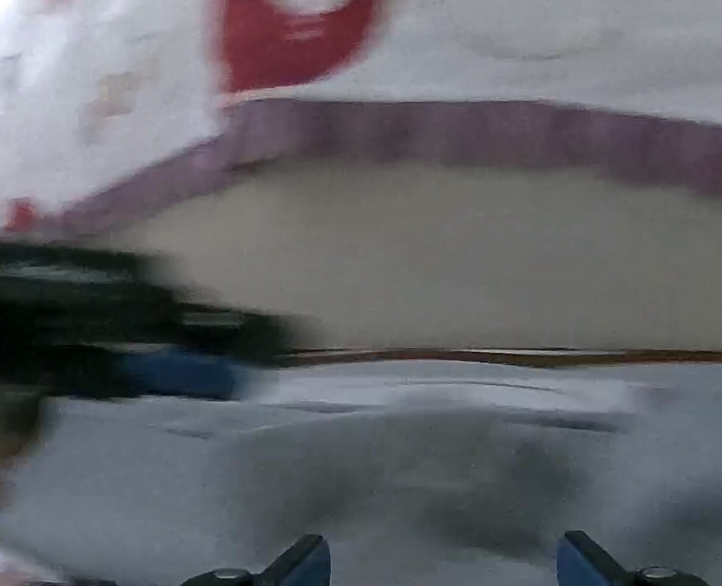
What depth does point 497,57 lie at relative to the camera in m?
0.387

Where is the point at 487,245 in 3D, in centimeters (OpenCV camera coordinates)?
(9.4, -3.7, 45.3)

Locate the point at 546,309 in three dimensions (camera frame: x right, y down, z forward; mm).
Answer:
(139, 10, 447)

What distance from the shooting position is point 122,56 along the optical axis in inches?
22.27

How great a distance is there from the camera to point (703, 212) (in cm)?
35.6

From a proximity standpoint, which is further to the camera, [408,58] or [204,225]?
[204,225]

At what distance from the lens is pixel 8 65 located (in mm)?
708

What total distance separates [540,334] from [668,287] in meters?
0.109

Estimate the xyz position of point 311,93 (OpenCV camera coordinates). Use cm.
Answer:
(-4.0, -15.2, 44.7)

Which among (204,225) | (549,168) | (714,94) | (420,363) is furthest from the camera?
(204,225)

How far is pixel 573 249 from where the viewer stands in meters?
0.419

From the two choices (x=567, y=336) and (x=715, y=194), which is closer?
(x=715, y=194)

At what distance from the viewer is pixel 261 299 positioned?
593mm

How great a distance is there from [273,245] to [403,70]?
211 mm

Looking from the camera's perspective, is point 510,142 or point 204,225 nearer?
point 510,142

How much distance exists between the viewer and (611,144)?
371mm

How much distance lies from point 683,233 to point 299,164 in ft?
1.007

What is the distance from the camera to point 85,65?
0.601 meters

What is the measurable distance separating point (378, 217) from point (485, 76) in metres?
0.147

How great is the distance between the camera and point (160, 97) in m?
0.555

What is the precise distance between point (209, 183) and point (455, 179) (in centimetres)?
24.9

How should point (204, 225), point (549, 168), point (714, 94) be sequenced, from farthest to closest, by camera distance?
point (204, 225) > point (549, 168) > point (714, 94)

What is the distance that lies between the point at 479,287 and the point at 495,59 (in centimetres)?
17.7
